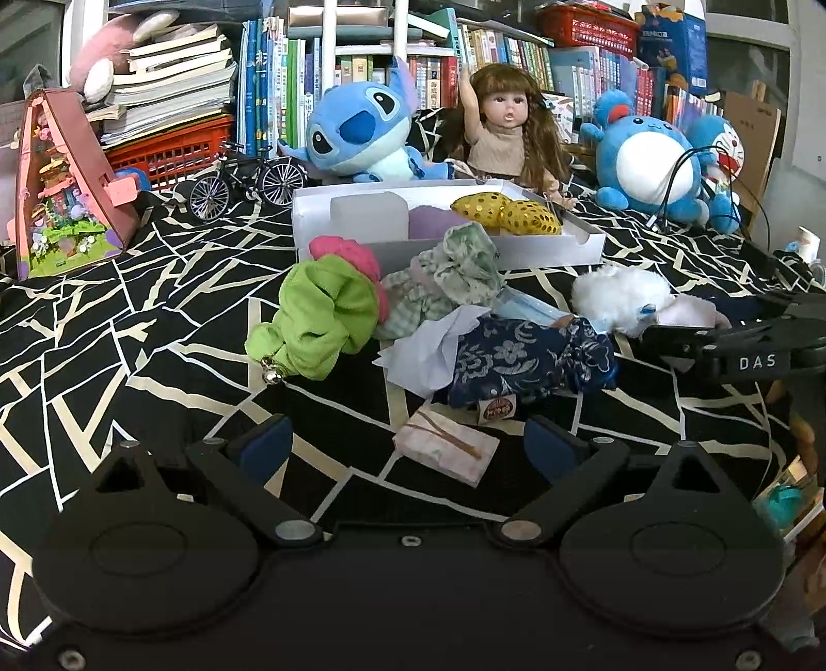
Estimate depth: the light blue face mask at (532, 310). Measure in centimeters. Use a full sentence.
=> From where the picture was taken, the light blue face mask at (532, 310) is about 25.6 cm away.
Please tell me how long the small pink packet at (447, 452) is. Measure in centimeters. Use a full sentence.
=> Lengthwise, the small pink packet at (447, 452) comes in at around 4.3 cm.
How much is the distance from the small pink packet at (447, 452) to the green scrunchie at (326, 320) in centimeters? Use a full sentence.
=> The 3D distance between the small pink packet at (447, 452) and the green scrunchie at (326, 320) comes to 8.3 cm.
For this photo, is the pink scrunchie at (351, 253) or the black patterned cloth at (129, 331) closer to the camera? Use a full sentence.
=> The nearer to the camera, of the pink scrunchie at (351, 253) and the black patterned cloth at (129, 331), is the pink scrunchie.
